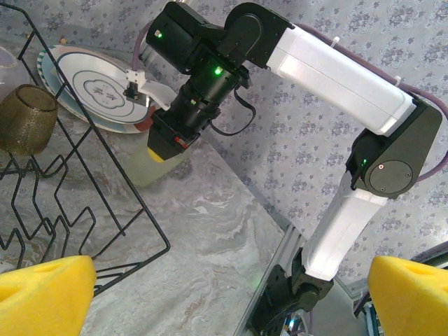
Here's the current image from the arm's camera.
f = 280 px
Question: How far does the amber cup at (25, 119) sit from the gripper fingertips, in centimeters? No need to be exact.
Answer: Estimated at 38 cm.

